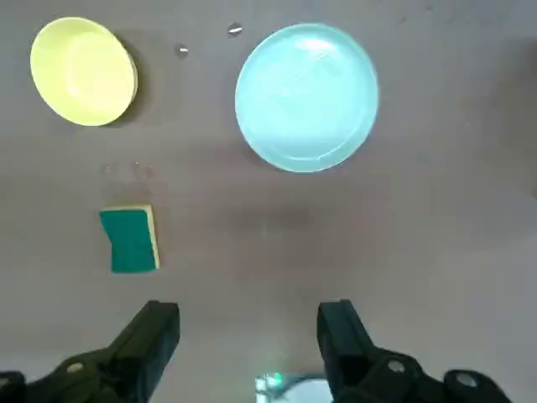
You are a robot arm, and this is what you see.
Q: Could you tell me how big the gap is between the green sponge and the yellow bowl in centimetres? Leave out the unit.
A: 11.7
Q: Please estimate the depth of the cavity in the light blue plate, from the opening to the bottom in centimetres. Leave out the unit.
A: 1.3
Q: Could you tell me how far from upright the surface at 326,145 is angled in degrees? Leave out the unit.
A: 85
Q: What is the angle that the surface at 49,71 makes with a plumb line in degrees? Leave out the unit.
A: 27
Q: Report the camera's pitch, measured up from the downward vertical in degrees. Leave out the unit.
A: 20
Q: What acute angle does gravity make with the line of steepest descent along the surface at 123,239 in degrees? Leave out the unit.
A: 88
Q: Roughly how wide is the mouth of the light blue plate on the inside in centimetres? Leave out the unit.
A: 17.4
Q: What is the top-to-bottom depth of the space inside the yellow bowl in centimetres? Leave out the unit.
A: 3.6
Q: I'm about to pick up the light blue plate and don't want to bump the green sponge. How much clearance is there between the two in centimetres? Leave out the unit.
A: 17.2
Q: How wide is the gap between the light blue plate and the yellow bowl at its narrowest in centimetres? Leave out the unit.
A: 11.8
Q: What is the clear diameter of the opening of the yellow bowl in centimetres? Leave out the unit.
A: 11.1
